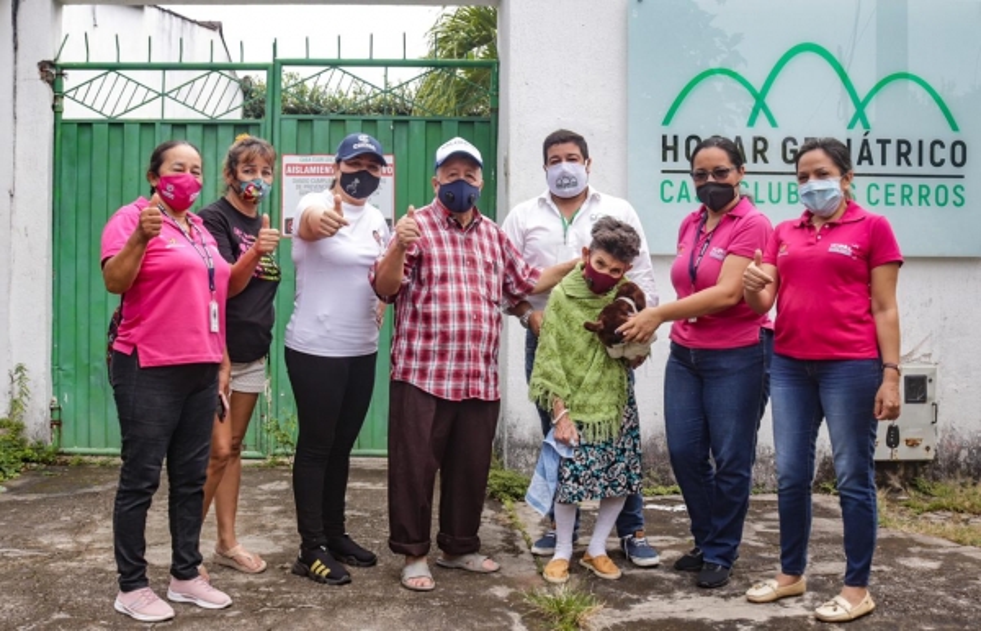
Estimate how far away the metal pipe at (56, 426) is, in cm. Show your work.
Edges: (55, 396), (55, 450)
True size: about 34.8 cm
Size in the image = 450 - 396 = 54 px
Focal length: about 1000 px
Distance from the camera = focal length * true size / size in the image = 1000 * 34.8 / 54 = 644.4 cm
